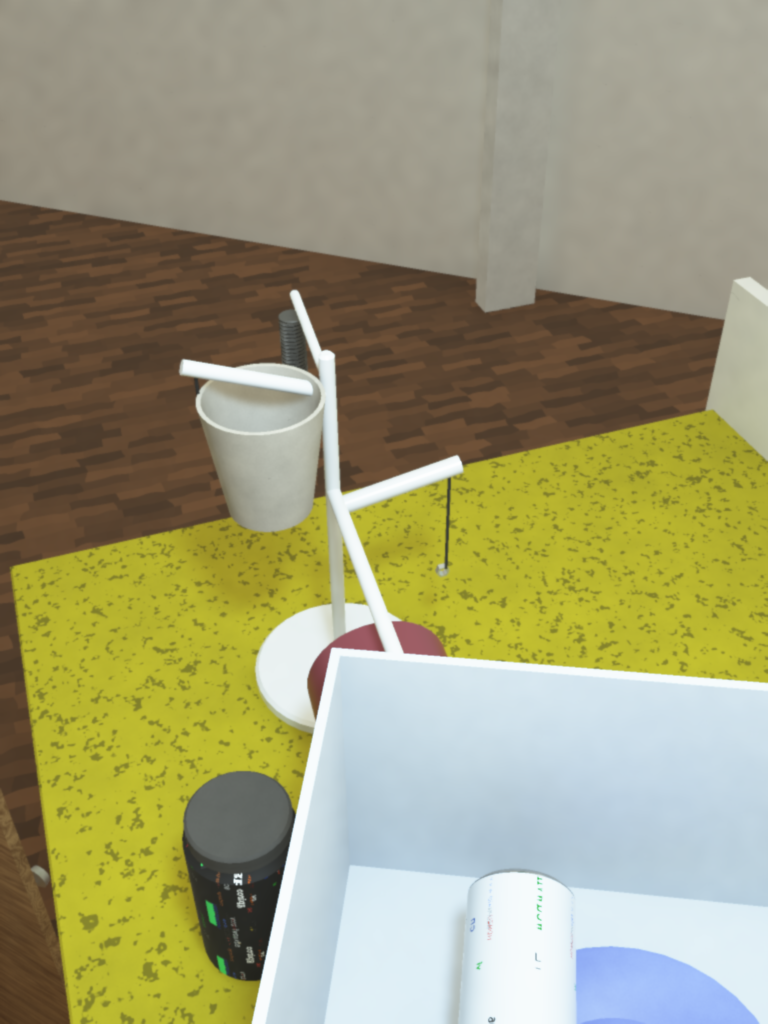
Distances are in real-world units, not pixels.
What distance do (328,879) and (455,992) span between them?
0.418 feet

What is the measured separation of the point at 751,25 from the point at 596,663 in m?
2.33

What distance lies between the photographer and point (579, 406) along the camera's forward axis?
9.322 ft

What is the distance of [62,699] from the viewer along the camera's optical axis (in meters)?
0.90

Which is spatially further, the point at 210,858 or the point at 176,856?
the point at 176,856

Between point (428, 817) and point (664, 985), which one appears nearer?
point (664, 985)

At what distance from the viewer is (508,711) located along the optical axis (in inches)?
25.67

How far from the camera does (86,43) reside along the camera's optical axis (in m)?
3.39

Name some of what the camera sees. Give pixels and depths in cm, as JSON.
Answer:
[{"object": "cup", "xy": [264, 461], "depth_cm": 69.8}]

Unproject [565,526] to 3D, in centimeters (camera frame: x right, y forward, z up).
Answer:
(17.8, 106.8, -1.4)

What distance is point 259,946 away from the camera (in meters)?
0.68

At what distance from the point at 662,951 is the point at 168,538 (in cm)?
58.3

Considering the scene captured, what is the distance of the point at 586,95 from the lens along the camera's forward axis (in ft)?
9.65

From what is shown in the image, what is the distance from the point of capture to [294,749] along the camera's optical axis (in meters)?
0.86

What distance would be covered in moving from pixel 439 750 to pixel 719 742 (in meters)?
0.17

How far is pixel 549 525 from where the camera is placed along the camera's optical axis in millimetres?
1070

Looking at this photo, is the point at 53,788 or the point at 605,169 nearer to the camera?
the point at 53,788

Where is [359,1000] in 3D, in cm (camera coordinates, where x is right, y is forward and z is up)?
(-1.6, 70.0, -31.4)
